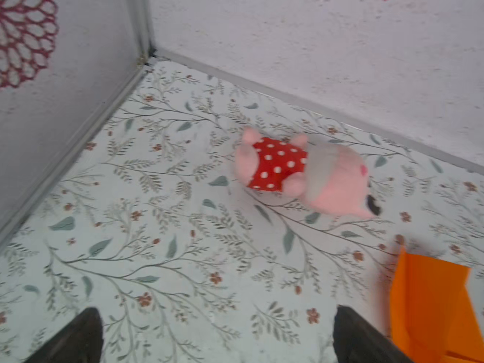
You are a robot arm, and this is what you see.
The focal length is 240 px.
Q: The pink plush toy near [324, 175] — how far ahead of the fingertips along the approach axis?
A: 21.1 cm
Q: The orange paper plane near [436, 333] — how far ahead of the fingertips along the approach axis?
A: 10.5 cm
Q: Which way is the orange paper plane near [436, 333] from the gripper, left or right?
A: right
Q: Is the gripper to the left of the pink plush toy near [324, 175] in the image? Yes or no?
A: yes
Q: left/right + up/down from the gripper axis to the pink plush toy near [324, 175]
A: 13.3 cm right and 4.1 cm down
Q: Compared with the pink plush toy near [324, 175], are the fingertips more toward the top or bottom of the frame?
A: bottom
